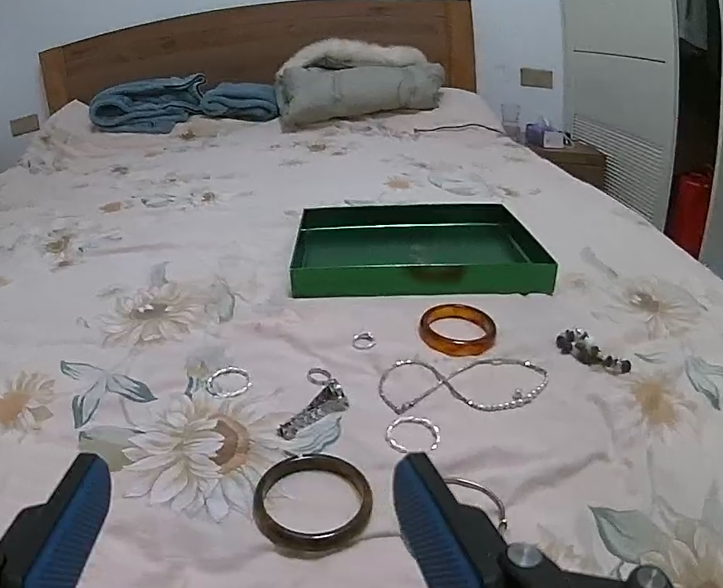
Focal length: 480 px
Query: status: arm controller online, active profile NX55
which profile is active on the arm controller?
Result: The active profile is NX55.
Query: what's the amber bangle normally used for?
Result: worn on the wrist as jewelry
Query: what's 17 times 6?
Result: 102
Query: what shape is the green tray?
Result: rectangular
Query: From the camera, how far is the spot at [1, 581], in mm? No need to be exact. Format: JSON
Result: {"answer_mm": 51}
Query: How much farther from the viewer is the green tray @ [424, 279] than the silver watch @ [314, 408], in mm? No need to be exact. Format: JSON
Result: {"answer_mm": 152}
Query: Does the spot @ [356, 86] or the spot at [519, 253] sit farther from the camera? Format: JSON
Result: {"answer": "spot @ [356, 86]"}
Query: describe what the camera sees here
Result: A gripper is over a bed with a floral sheet, where bangles, rings and other jewelry are spread out in front of an empty green tray.
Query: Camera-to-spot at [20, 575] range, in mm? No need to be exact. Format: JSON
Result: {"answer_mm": 53}
